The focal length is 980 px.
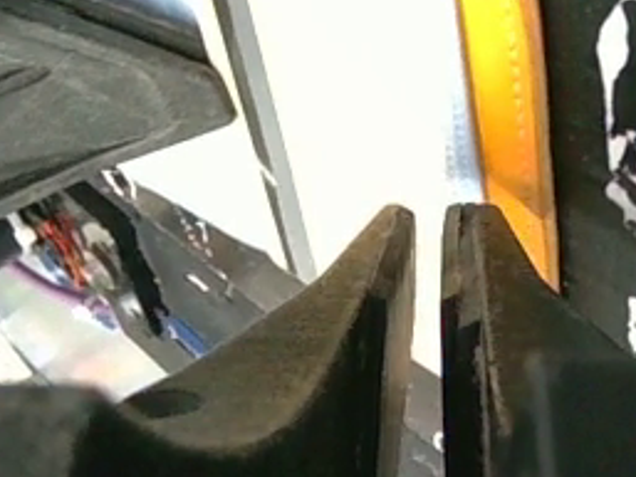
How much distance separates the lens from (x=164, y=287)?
15.61 inches

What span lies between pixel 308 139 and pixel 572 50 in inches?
2.67

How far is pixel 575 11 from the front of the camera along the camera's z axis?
12.5 centimetres

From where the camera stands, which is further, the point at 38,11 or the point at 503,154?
the point at 38,11

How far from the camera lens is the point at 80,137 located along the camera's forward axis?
7.89 inches

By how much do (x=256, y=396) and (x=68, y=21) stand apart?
0.128 meters

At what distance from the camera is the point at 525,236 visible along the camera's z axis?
0.158 meters

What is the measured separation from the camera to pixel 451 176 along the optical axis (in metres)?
0.159

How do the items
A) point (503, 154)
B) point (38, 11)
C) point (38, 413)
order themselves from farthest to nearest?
point (38, 11) → point (503, 154) → point (38, 413)

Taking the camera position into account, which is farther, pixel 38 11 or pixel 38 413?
pixel 38 11

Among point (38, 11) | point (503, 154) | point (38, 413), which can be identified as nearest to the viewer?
point (38, 413)

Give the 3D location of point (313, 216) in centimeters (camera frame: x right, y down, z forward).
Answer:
(-0.1, -0.5, 20.4)

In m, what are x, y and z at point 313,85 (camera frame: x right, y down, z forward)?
(-0.001, -0.027, 0.173)

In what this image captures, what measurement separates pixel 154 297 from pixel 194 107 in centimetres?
21.7

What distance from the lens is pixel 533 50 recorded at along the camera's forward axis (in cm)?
13.2

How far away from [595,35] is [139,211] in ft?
0.814

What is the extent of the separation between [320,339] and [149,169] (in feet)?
0.612

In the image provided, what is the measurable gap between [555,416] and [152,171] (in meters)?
0.237

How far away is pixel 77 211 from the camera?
395mm

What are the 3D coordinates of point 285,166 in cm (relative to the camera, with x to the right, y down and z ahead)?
(-0.6, -1.5, 20.0)

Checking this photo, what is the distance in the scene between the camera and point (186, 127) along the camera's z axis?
0.651 ft

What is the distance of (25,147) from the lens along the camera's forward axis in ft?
0.661
